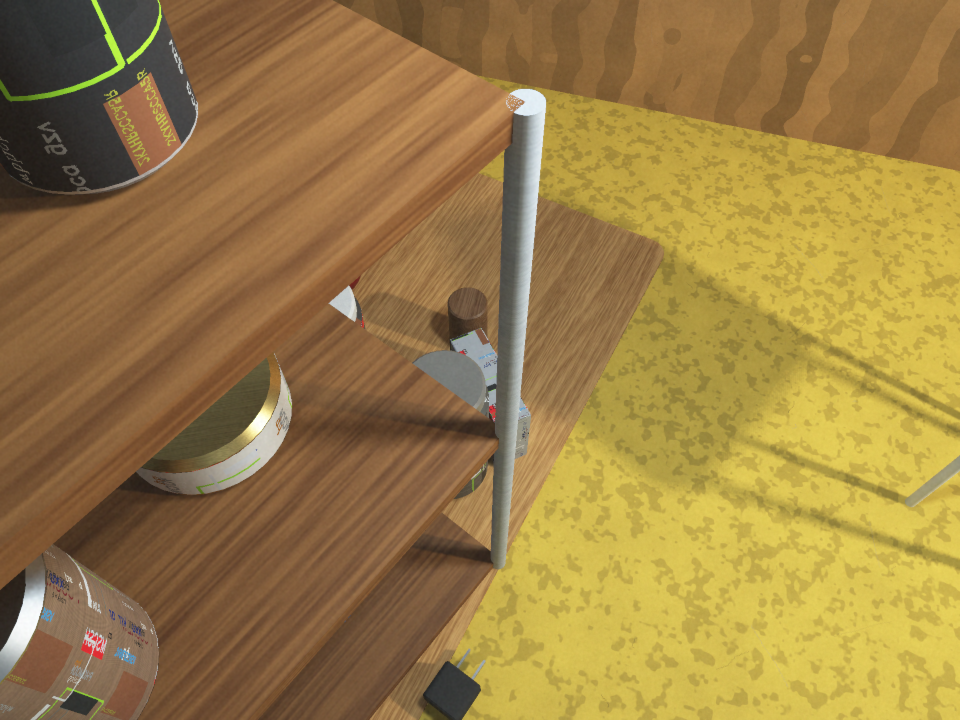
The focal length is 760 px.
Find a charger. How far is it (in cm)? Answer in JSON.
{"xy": [453, 690], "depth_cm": 50.7}
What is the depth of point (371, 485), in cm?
37.4
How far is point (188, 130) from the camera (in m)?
0.20
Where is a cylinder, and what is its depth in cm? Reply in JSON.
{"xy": [467, 311], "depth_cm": 62.7}
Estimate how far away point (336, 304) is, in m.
0.57
